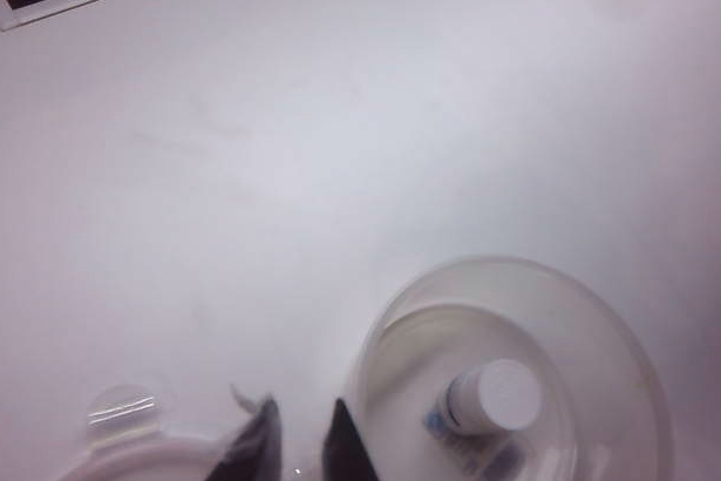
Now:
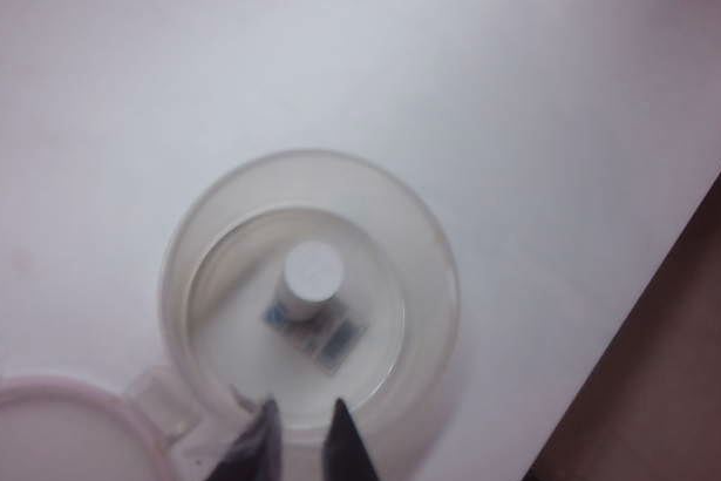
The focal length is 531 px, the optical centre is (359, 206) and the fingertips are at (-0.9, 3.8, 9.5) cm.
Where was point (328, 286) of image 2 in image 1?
[522, 416]
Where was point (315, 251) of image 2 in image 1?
[513, 373]
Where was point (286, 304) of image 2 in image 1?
[461, 418]
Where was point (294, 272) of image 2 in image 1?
[487, 390]
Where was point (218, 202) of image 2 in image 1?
[416, 291]
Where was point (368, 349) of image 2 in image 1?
[530, 480]
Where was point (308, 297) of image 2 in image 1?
[501, 423]
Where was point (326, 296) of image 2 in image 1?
[518, 425]
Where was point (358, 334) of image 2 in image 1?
[521, 463]
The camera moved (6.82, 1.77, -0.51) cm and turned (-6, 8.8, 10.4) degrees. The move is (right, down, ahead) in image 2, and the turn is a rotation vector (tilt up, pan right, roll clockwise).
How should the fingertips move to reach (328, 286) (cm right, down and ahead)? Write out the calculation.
Match in image 1: (522, 416)
Lens distortion: small
Without the rotation = (522, 416) rotated by (6, -8.8, -10.4) degrees = (460, 325)
Parallax in x = 460 - 328 = 132 px
Pixels from centre = 460 - 359 = 101 px
Depth = (focal length * move right - pixels from centre * move ahead) / parallax = (531 * 6.82 - 101 * (-0.51)) / 132 = (3621.42 - (-51.51)) / 132 = 3672.93 / 132 = 27.8 cm
Right of the camera = (x - centre x) * depth / focal length = (328 - 359) * 27.8 / 531 = -1.6 cm
Down from the camera = (y - centre y) * depth / focal length = (286 - 206) * 27.8 / 531 = 4.2 cm
Offset = (right, down, depth) - fingertips = (-1.6, 4.2, 27.8) - (-0.9, 3.8, 9.5) = (-0.7, 0.4, 18.3) cm
Between the fingers? no
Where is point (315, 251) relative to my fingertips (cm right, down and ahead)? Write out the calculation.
Match in image 1: (513, 373)
Lens distortion: small
Without the rotation = (513, 373) rotated by (6, -8.8, -10.4) degrees = (446, 288)
Parallax in x = 446 - 315 = 131 px
Pixels from centre = 446 - 359 = 87 px
Depth = (focal length * move right - pixels from centre * move ahead) / parallax = (531 * 6.82 - 87 * (-0.51)) / 131 = (3621.42 - (-44.37)) / 131 = 3665.79 / 131 = 28.0 cm
Right of the camera = (x - centre x) * depth / focal length = (315 - 359) * 28.0 / 531 = -2.3 cm
Down from the camera = (y - centre y) * depth / focal length = (251 - 206) * 28.0 / 531 = 2.4 cm
Offset = (right, down, depth) - fingertips = (-2.3, 2.4, 28.0) - (-0.9, 3.8, 9.5) = (-1.4, -1.4, 18.5) cm
Between the fingers? no
